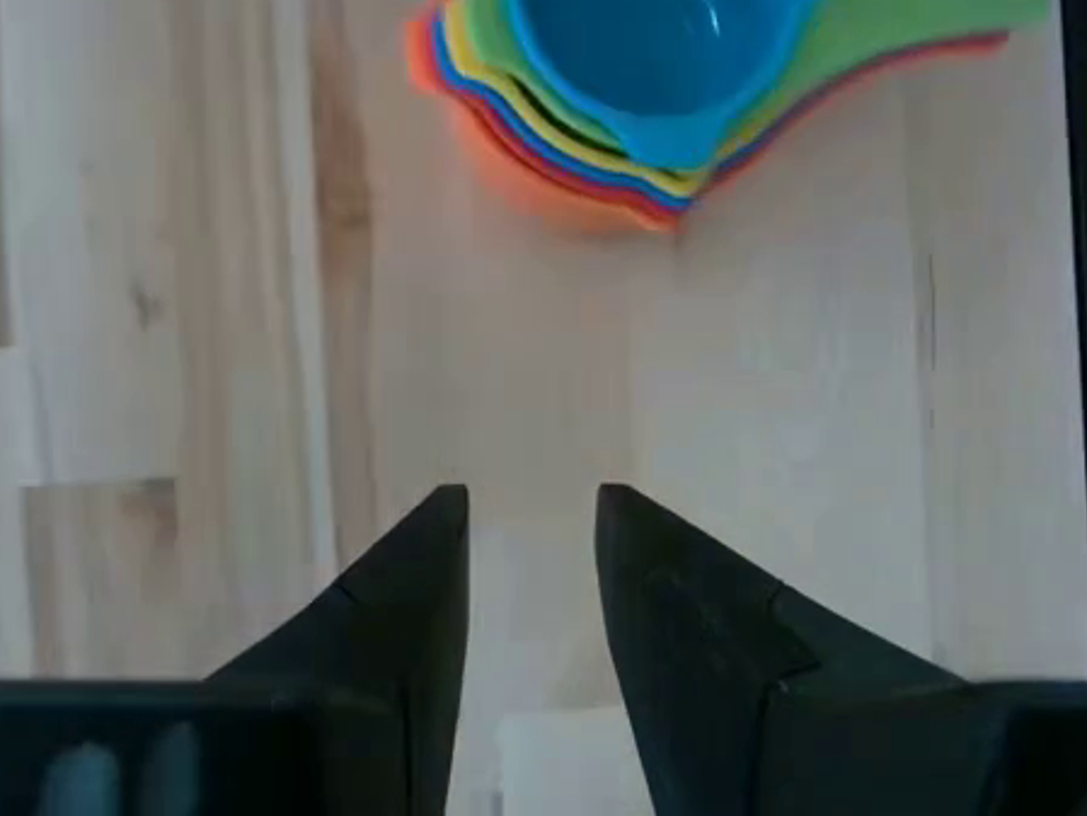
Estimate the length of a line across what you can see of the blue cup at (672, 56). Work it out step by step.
Real size ≈ 5.5 cm
Opposite edges: (528, 56), (790, 56)
Apparent size = 790 - 528 = 262 px
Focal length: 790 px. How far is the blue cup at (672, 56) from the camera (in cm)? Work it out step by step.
Distance = focal length * real size / apparent size = 790 * 5.5 / 262 = 16.6 cm
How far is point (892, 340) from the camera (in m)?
0.233
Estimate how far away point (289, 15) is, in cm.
22.5
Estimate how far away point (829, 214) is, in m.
0.232
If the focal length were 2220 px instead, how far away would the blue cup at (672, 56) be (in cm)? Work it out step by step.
Distance = focal length * real size / apparent size = 2220 * 5.5 / 262 = 46.6 cm
